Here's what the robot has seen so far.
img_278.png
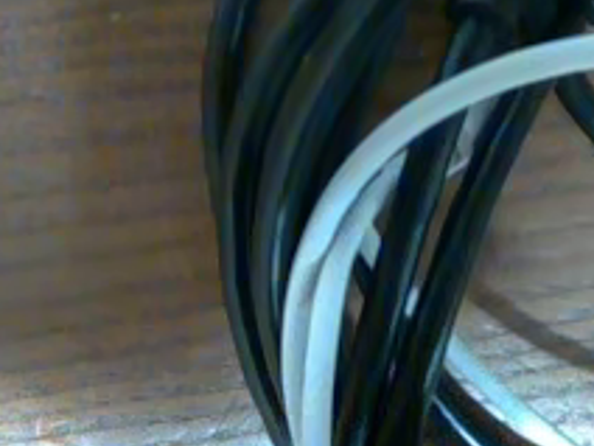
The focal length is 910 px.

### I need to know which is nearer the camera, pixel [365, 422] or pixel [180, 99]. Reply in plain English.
In the comparison between pixel [365, 422] and pixel [180, 99], the closer to the camera is pixel [365, 422].

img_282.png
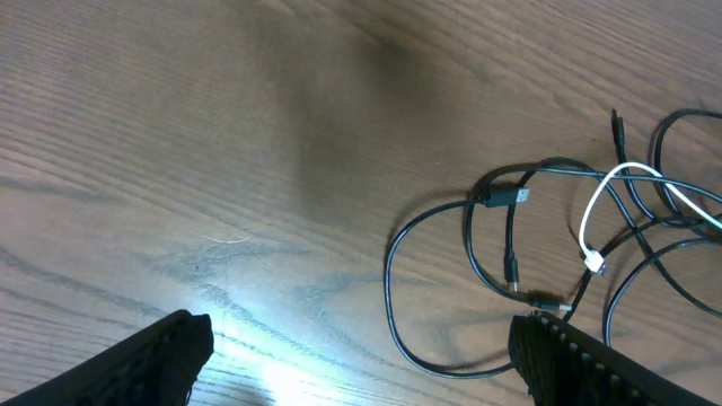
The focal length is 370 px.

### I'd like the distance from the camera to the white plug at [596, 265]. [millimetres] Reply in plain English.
The camera is separated from the white plug at [596, 265] by 331 millimeters.

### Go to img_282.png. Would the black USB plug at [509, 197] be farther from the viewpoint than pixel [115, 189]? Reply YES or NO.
YES

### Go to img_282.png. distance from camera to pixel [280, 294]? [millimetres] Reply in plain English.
Seen from the camera, pixel [280, 294] lies at a depth of 285 millimeters.

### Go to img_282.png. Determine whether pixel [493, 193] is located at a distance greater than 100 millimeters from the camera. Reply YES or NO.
YES

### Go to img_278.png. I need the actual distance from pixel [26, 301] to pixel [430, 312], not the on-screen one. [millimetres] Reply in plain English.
The direct distance between pixel [26, 301] and pixel [430, 312] works out to 56 millimeters.

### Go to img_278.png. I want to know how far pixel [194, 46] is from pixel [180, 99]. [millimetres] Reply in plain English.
The 3D distance between pixel [194, 46] and pixel [180, 99] comes to 7 millimeters.

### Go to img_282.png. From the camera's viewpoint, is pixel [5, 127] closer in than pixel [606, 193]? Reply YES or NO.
YES

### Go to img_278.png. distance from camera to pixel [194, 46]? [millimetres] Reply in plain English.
The camera sees pixel [194, 46] at a depth of 120 millimeters.

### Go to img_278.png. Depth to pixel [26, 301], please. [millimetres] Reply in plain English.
Pixel [26, 301] lies at roughly 126 millimeters from the camera.

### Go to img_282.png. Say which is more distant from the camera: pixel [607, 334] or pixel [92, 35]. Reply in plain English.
As for pixel [607, 334] and pixel [92, 35], the farther away is pixel [607, 334].

